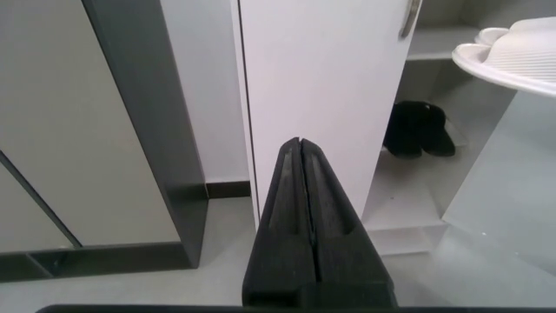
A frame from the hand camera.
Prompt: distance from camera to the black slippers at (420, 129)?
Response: 59.0 centimeters

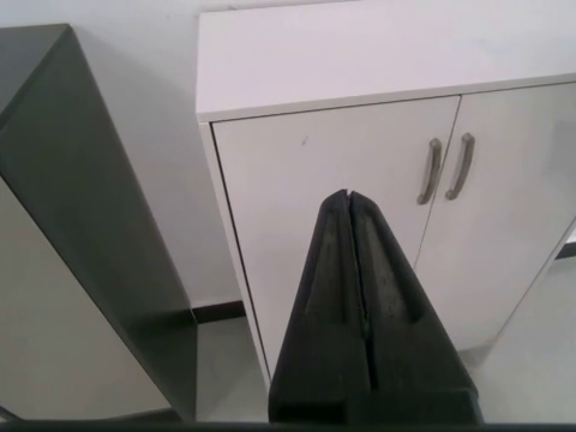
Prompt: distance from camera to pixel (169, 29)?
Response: 51.9 centimeters

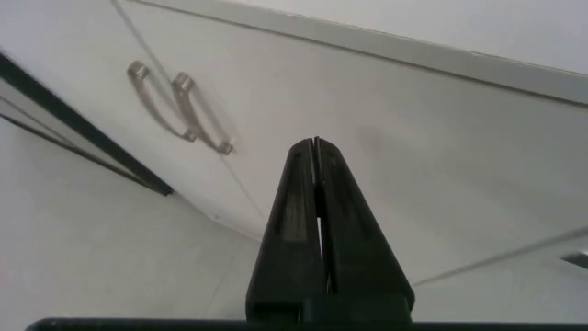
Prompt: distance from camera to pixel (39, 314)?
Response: 92.0 centimeters

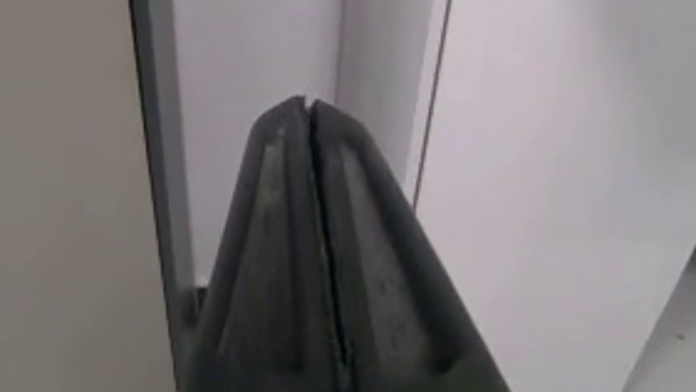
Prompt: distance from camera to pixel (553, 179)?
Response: 56.5 centimeters

